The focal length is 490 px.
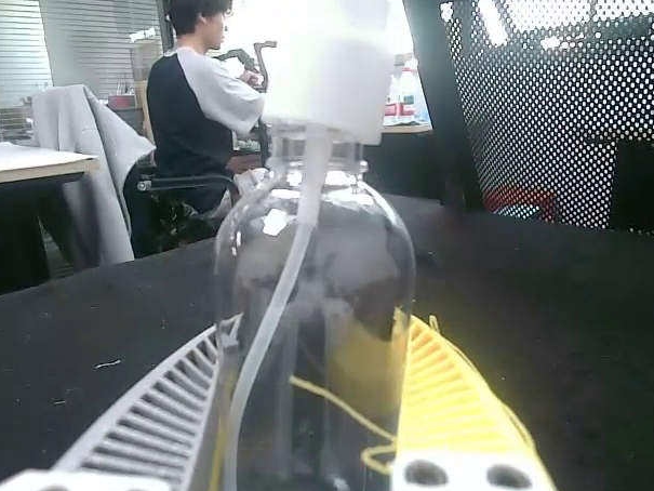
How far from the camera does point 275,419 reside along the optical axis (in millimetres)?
97

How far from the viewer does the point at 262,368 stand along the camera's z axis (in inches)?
3.75

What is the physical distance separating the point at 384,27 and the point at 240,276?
52mm

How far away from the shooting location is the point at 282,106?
0.279 ft

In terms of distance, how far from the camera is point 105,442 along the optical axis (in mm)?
83

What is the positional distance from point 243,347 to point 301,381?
13mm

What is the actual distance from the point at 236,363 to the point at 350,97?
0.06 meters

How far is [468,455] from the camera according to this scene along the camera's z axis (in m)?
0.08

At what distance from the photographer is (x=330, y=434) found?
98mm

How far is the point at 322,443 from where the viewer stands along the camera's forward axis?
98 millimetres

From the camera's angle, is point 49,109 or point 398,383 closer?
point 398,383

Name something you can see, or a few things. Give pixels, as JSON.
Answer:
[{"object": "upright clear bottle", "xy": [325, 275]}]

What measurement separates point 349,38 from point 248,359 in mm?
62

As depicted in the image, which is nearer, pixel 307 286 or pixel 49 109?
pixel 307 286

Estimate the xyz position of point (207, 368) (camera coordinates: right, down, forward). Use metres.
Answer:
(-0.026, 0.026, 0.105)

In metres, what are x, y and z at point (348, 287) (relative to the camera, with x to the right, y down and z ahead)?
(0.004, 0.008, 0.091)

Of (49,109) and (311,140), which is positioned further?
(49,109)

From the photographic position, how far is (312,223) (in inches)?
3.50
